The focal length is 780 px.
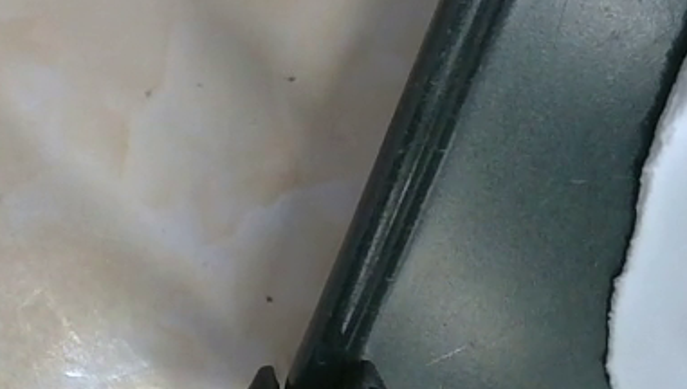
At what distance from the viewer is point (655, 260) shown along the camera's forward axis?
0.154 meters

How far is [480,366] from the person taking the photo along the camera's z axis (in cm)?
15.6

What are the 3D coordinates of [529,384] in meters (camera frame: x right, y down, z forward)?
(0.038, 0.039, 0.159)

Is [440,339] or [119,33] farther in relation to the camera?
[440,339]

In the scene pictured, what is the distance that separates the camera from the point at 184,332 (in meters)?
0.146

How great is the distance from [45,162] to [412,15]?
68mm

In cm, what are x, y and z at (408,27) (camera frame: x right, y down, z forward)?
(1.1, -2.8, 13.9)

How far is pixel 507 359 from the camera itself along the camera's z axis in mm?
157

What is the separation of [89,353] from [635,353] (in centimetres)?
11.0

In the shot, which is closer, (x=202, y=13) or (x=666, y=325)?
(x=202, y=13)

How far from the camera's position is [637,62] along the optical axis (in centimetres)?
14.6

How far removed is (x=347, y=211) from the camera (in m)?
0.145

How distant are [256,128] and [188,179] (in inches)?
0.60

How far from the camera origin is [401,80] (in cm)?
14.1

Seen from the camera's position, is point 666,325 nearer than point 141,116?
No

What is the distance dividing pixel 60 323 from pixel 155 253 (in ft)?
0.075

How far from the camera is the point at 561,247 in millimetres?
153

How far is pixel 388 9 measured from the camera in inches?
5.42

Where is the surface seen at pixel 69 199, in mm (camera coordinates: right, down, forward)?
(-49, 1, 137)

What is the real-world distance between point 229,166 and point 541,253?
6.2 cm

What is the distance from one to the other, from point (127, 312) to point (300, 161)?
0.043 metres
